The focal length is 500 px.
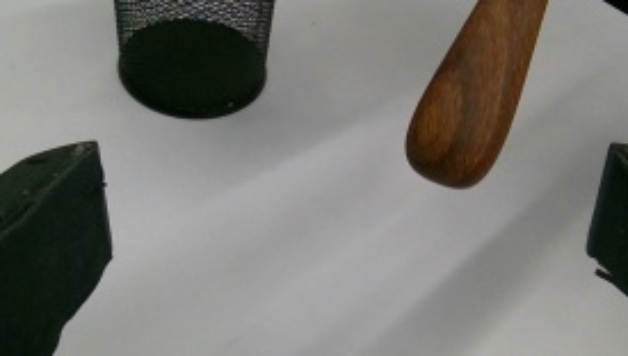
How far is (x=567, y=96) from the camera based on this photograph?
0.350 metres

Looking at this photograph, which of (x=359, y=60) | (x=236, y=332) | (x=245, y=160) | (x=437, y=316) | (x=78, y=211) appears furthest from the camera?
(x=359, y=60)

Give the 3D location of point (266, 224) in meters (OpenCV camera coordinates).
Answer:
(-0.022, 0.022, 0.232)

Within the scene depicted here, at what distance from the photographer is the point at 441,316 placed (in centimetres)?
22.1

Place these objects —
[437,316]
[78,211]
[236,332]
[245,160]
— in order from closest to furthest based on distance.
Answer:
[78,211] < [236,332] < [437,316] < [245,160]

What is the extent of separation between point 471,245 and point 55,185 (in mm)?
214

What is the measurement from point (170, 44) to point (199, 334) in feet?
0.431

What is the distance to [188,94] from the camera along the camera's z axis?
257 mm

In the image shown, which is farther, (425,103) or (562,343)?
(562,343)

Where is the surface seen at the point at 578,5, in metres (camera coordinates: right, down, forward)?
(0.245, -0.160, 0.449)

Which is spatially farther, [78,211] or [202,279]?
[202,279]

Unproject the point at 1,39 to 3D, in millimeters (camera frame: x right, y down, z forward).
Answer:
(-174, -77, 272)

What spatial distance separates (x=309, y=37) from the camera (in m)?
0.330

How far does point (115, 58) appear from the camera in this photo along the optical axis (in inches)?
11.07

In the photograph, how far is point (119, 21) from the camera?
24.0 centimetres

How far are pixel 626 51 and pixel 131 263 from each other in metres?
0.424

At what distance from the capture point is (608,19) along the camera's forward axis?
1.455ft

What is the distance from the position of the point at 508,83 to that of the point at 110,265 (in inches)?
6.52

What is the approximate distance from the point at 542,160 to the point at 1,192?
0.295 metres

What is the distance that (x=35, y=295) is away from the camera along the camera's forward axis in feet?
0.222

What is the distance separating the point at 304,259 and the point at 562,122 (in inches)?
8.44

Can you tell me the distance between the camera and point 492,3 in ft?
0.508

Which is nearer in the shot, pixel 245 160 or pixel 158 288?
pixel 158 288
